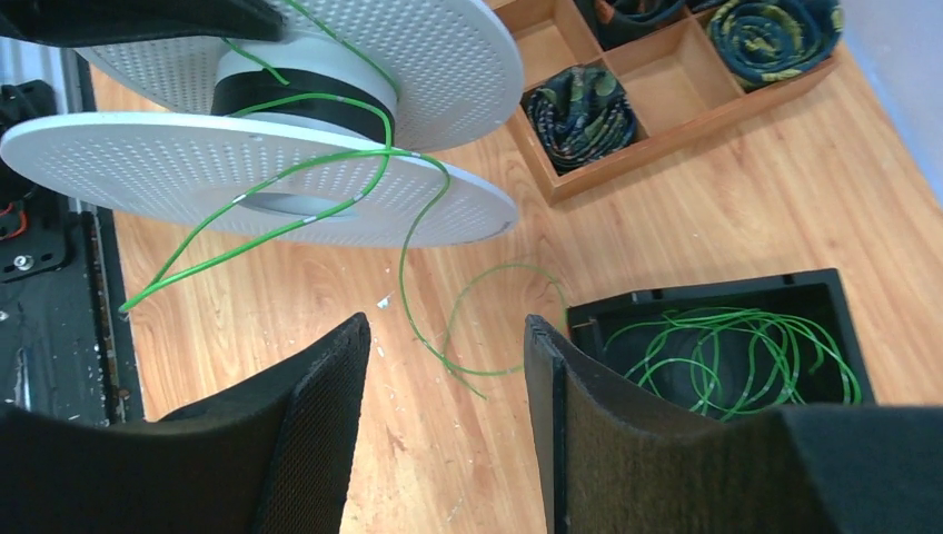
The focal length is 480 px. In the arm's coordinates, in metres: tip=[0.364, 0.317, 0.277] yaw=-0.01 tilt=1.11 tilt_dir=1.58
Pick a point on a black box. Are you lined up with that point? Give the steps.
Black box: pixel (803, 294)
Spot straight below the gripper: (471, 363)
Error right in the image ~ 0.236 m
Error up in the image ~ 0.045 m
Image right, in the arm's axes = (cos(yaw), sin(yaw)) = (cos(-0.01), sin(-0.01)) = (1.000, -0.010)
Image up, in the arm's axes = (-sin(yaw), cos(yaw)) = (0.010, 1.000)
Move = error right * image right + error up * image up = 0.236 * (1.000, -0.010) + 0.045 * (0.010, 1.000) = (0.236, 0.043) m
Goal = tip + move = (0.364, 0.317) + (0.236, 0.043) = (0.600, 0.360) m
Length of the move = sqrt(0.236**2 + 0.043**2) = 0.240 m
Lined up (within 0.02 m)? 0.240 >= 0.02, so no
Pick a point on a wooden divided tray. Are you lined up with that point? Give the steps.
Wooden divided tray: pixel (688, 100)
Spot straight below the gripper: (471, 363)
Error right in the image ~ 0.199 m
Error up in the image ~ 0.235 m
Image right, in the arm's axes = (cos(yaw), sin(yaw)) = (cos(-0.01), sin(-0.01)) = (1.000, -0.010)
Image up, in the arm's axes = (-sin(yaw), cos(yaw)) = (0.010, 1.000)
Move = error right * image right + error up * image up = 0.199 * (1.000, -0.010) + 0.235 * (0.010, 1.000) = (0.201, 0.233) m
Goal = tip + move = (0.364, 0.317) + (0.201, 0.233) = (0.565, 0.550) m
Length of the move = sqrt(0.201**2 + 0.233**2) = 0.308 m
Lined up (within 0.02 m)? 0.308 >= 0.02, so no
